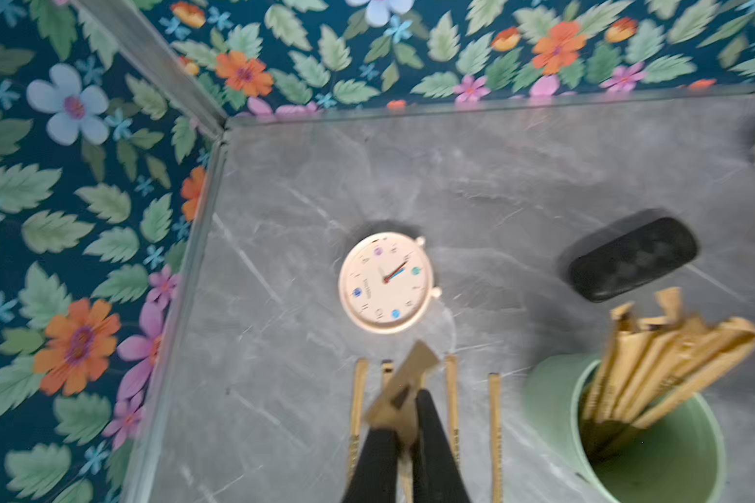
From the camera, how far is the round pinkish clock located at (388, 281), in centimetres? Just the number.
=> 43.3
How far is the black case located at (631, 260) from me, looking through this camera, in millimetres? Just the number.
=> 405
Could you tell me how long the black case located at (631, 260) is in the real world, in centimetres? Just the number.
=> 16.5
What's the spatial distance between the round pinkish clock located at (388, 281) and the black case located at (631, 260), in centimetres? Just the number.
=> 30.7
